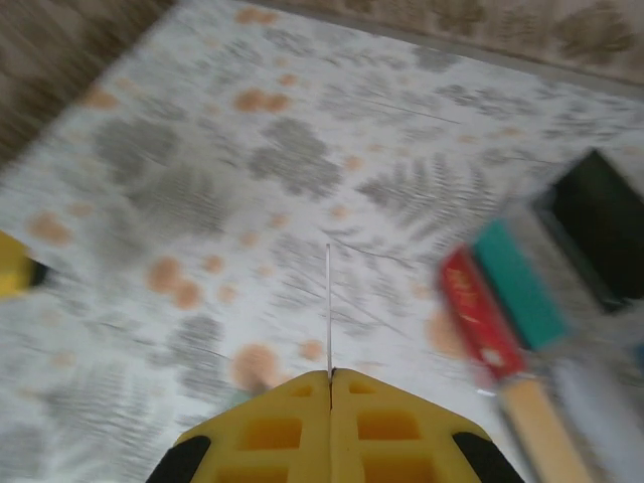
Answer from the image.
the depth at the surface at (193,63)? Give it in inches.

22.0 inches

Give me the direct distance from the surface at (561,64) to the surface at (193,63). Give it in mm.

466 millimetres

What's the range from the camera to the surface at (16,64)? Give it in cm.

56.8 centimetres

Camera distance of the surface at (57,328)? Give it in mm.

411 millimetres

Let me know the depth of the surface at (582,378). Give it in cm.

21.4 centimetres

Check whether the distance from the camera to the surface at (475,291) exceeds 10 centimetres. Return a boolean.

true

